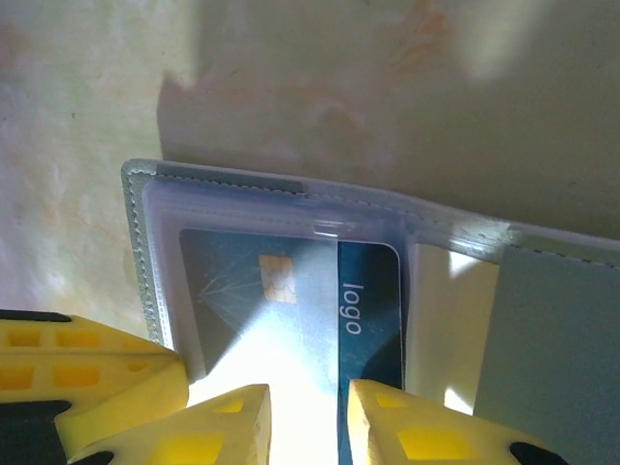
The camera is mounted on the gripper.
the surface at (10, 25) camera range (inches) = 5.7
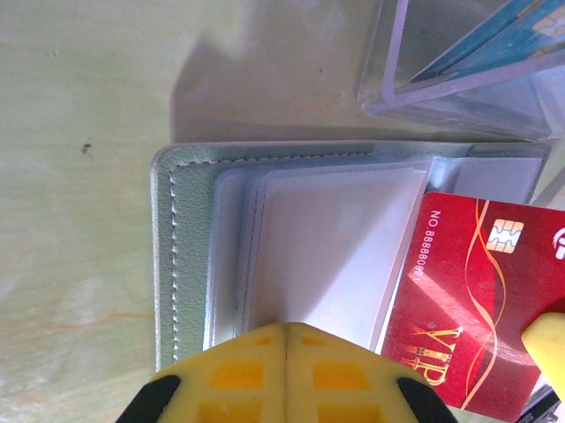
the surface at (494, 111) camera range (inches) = 4.7
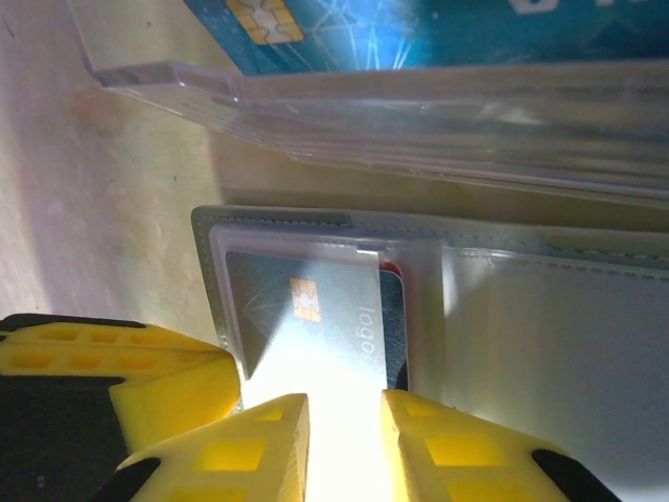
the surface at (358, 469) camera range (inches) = 4.4
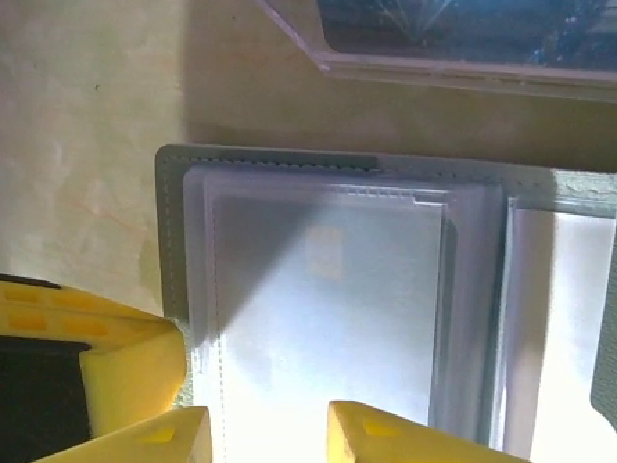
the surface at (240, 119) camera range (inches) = 5.1
